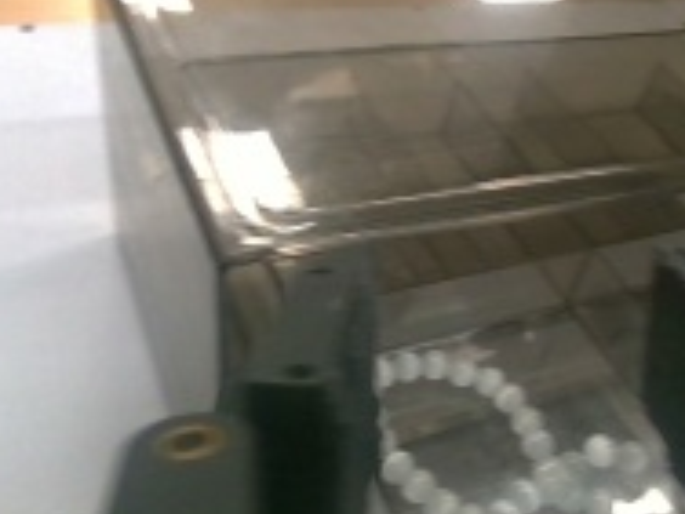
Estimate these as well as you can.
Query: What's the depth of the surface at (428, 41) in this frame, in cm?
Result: 20.8 centimetres.
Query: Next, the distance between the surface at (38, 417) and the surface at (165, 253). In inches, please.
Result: 3.1 inches.
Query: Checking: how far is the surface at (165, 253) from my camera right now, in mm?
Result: 181 millimetres.
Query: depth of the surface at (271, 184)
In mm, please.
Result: 149 millimetres.
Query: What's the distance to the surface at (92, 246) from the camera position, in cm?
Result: 28.1 centimetres.
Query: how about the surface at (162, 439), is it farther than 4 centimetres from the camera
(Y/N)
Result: Y.
